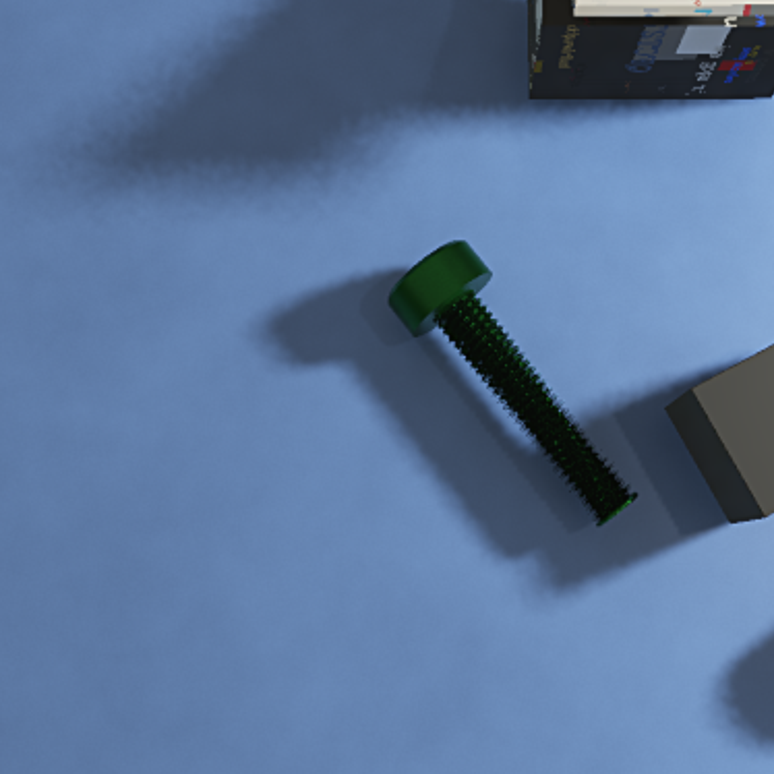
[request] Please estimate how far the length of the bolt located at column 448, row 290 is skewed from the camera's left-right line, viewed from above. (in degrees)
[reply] 52
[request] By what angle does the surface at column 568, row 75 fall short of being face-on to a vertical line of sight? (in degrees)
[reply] 90
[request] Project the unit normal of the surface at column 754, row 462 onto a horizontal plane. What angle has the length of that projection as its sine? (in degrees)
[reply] 0
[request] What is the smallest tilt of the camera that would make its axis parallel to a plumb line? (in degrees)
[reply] 9
